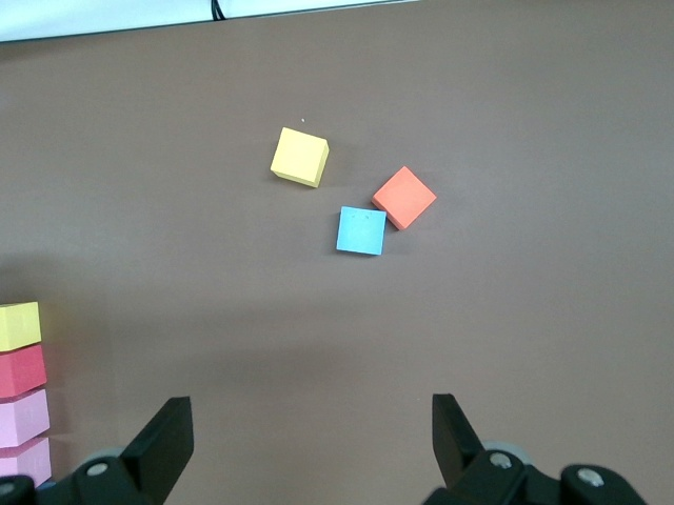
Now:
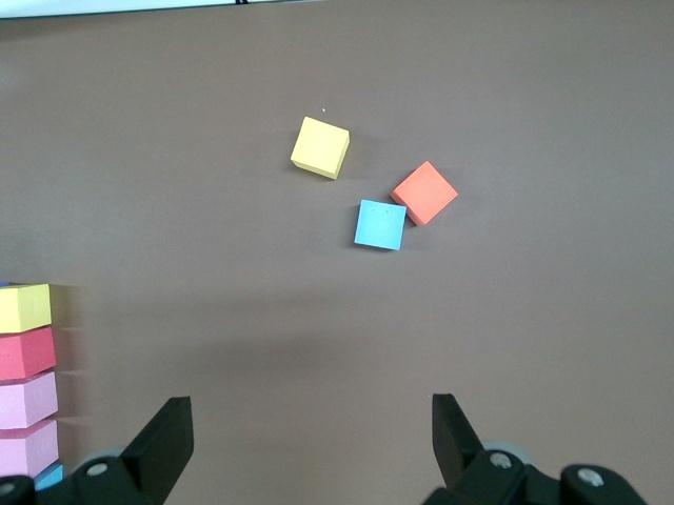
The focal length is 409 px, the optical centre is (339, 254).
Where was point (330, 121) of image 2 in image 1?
[308, 131]
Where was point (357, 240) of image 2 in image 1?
[339, 246]
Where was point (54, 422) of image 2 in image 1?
[46, 439]
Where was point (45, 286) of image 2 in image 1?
[34, 304]
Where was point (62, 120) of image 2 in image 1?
[47, 140]
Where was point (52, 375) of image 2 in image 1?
[42, 392]
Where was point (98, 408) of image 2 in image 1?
[90, 424]
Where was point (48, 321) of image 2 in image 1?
[38, 338]
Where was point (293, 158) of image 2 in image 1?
[273, 168]
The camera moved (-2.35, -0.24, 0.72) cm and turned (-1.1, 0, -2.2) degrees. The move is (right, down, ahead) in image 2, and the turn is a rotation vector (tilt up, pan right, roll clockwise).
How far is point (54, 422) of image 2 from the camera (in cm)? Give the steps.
Same point in image 1: (46, 439)
Lens distortion: small
Without the rotation = (46, 439) rotated by (1.1, 0, 2.2) degrees = (42, 418)
Disparity in x = 42 - 54 = -12 px
Pixels from centre = 42 - 339 = -297 px
Depth = (focal length * move right - pixels from centre * move ahead) / disparity = (409 * (-2.35) - (-297) * 0.72) / (-12) = (-961.15 - (-213.84)) / (-12) = -747.31 / (-12) = 62.3 cm
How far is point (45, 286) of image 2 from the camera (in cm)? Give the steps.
Same point in image 1: (34, 304)
Lens distortion: small
Without the rotation = (34, 304) rotated by (1.1, 0, 2.2) degrees = (33, 284)
Disparity in x = 33 - 45 = -12 px
Pixels from centre = 33 - 339 = -306 px
Depth = (focal length * move right - pixels from centre * move ahead) / disparity = (409 * (-2.35) - (-306) * 0.72) / (-12) = (-961.15 - (-220.32)) / (-12) = -740.83 / (-12) = 61.7 cm
